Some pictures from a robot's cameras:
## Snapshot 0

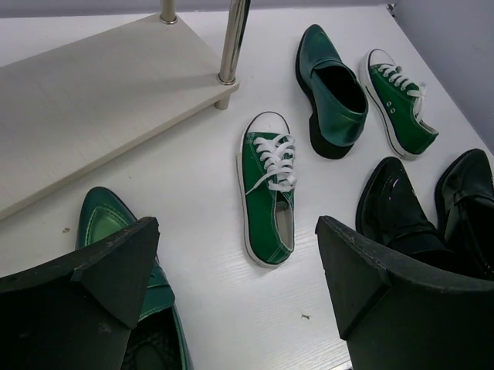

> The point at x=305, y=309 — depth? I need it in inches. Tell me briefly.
16.7 inches, roughly.
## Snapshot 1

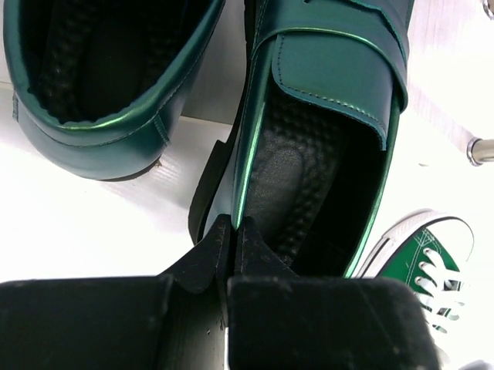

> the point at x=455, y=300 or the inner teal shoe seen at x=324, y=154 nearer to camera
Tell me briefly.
That's the inner teal shoe seen at x=324, y=154.
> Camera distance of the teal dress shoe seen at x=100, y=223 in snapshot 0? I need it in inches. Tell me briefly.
It's about 14.4 inches away.
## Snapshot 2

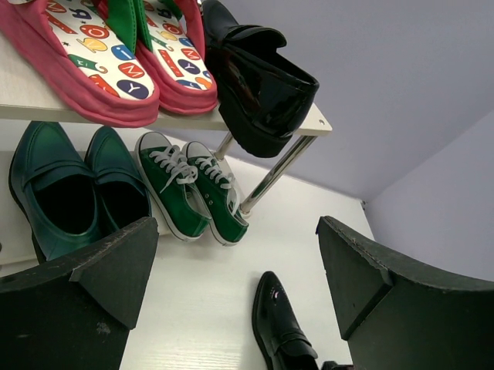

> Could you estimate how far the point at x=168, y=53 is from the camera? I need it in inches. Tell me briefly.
It's about 12.9 inches away.
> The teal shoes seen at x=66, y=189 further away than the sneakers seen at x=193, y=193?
No
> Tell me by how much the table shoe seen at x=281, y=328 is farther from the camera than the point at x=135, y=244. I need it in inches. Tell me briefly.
Looks like 17.4 inches.
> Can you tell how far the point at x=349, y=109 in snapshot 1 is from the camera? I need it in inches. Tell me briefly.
Somewhere near 4.7 inches.
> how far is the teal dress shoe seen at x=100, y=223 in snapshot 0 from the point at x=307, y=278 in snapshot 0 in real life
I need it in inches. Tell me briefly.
I'd say 11.5 inches.
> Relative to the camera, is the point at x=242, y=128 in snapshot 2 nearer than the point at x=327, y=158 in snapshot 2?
Yes
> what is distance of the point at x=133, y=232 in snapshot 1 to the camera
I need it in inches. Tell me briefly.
About 10.5 inches from the camera.
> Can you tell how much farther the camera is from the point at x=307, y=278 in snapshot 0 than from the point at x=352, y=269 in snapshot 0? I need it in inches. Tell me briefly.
13.5 inches more distance.
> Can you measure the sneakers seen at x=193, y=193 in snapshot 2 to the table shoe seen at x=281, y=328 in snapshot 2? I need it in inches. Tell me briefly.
Just about 12.1 inches.
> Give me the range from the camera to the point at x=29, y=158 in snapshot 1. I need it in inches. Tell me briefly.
9.5 inches, roughly.
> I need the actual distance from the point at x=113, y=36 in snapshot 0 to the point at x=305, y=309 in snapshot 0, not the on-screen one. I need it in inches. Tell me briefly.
Close to 20.1 inches.
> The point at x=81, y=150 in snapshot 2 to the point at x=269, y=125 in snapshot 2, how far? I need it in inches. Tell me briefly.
Somewhere around 16.3 inches.
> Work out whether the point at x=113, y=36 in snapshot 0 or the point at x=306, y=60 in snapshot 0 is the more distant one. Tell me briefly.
I think the point at x=306, y=60 in snapshot 0.
